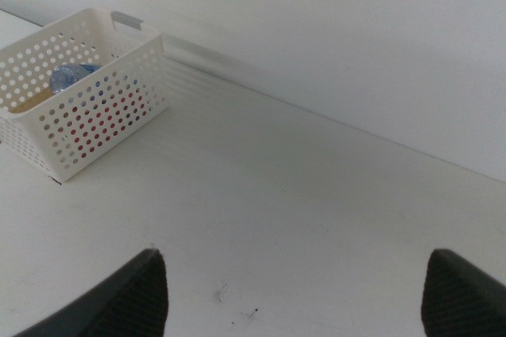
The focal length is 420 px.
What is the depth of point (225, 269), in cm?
54.2
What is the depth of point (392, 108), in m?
0.67
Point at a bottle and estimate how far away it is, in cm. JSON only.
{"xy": [69, 73], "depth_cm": 64.7}
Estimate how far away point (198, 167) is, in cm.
66.9
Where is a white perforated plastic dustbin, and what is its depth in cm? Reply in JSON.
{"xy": [67, 130], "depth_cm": 59.7}
